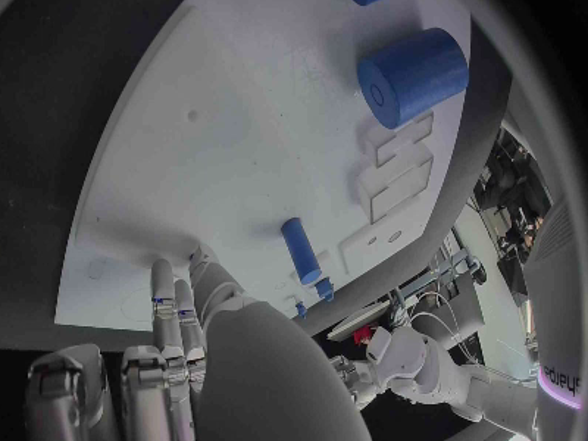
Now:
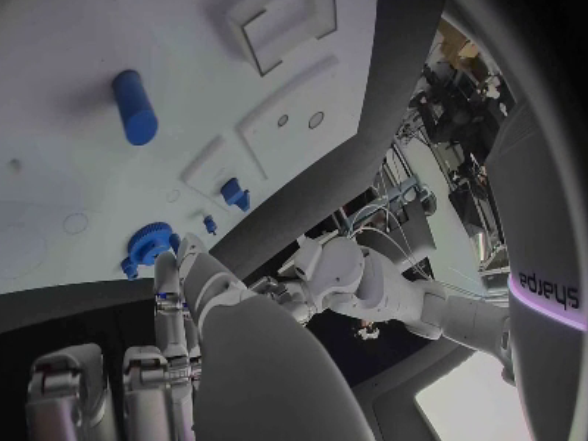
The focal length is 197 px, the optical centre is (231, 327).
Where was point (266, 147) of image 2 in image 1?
[355, 256]
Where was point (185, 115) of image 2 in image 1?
[311, 237]
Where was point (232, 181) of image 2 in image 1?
[326, 279]
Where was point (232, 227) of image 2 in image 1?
[310, 306]
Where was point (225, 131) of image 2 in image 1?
[331, 247]
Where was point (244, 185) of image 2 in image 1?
[332, 281]
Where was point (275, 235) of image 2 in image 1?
[338, 311]
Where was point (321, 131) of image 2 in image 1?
[396, 242]
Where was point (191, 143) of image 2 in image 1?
hidden
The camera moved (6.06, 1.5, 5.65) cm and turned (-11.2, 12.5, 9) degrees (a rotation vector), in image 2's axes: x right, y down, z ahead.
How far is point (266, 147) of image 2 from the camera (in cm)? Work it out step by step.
Match in image 1: (355, 256)
Lens distortion: too large to triangulate
Depth ≈ 18.3 cm
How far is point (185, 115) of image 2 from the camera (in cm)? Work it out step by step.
Match in image 1: (311, 237)
Lens distortion: too large to triangulate
Depth ≈ 11.4 cm
